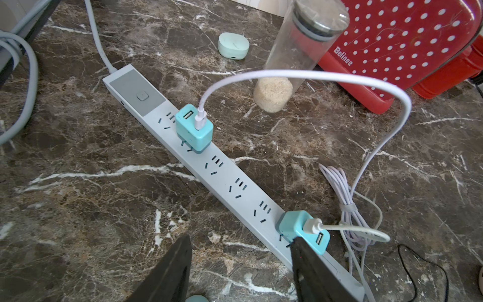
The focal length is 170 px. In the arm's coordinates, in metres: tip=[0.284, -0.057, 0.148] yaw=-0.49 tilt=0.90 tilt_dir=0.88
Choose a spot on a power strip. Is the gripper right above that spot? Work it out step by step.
Power strip: at (235, 190)
Spot straight below the gripper: (213, 236)
Offset right in the picture ≈ 0.021 m
Offset up in the picture ≈ 0.051 m
Picture right, in the arm's axes = (cos(yaw), sin(yaw)) = (cos(-0.49), sin(-0.49)) = (0.882, -0.471)
Picture up, in the arm's axes = (-sin(yaw), cos(yaw)) = (0.471, 0.882)
Move = offset right · picture right + offset up · picture up = 0.021 · (0.882, -0.471) + 0.051 · (0.471, 0.882) = (0.043, 0.035) m
New position = tip + move = (0.284, -0.057) + (0.043, 0.035) = (0.327, -0.022) m
Length of the move = √(0.043² + 0.035²) = 0.055 m
Lined up (within 0.02 m)? 0.055 ≥ 0.02, so no
